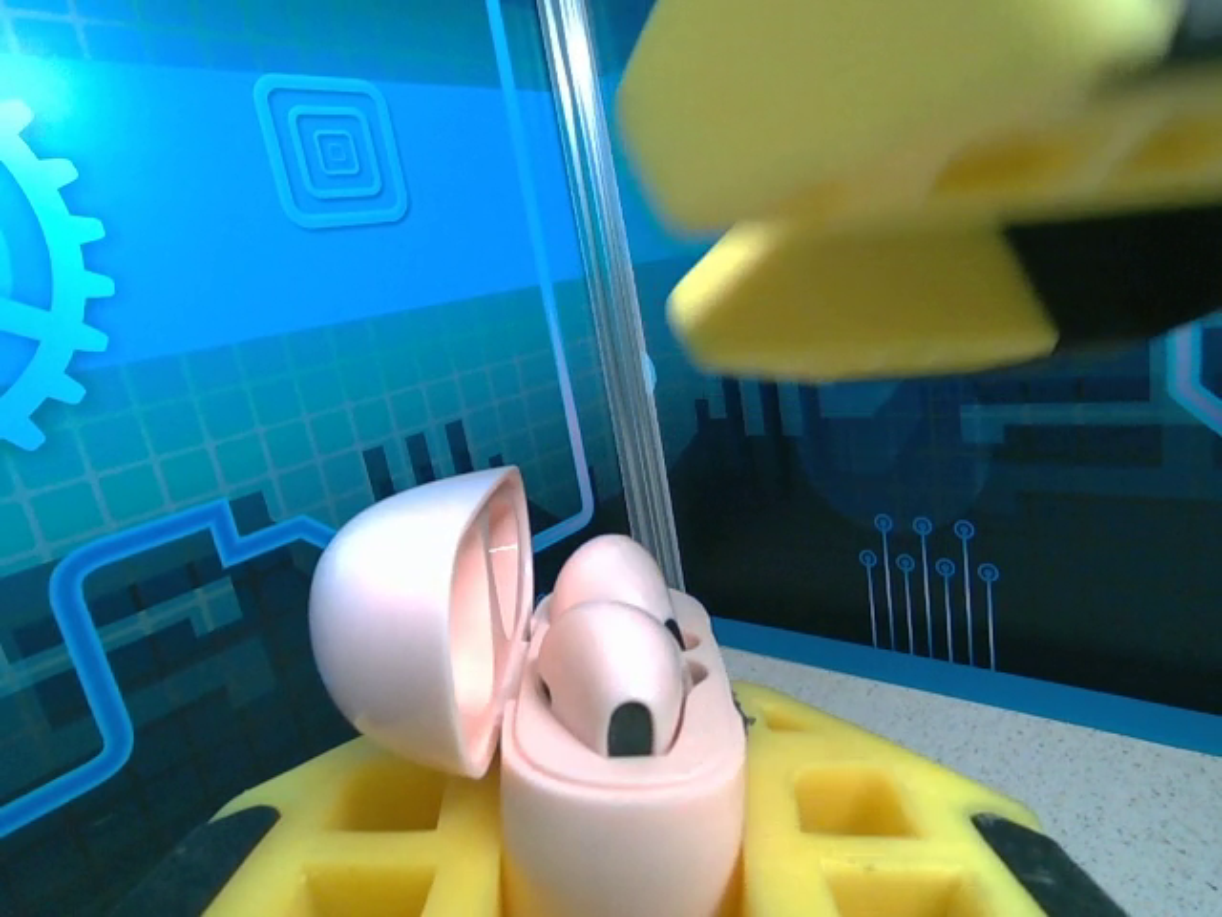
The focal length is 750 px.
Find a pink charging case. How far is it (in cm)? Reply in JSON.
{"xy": [426, 635], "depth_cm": 5.5}
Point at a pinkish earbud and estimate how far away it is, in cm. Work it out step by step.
Location: (608, 667)
Opposite edges: (611, 602), (611, 755)
Size in the image = 755 − 602 = 153 px
True size ≈ 1.2 cm
Distance = focal length × true size ÷ size in the image = 750 × 1.2 ÷ 153 = 5.9 cm
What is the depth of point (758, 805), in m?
0.061
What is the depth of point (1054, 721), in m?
0.583
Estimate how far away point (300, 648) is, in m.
0.583
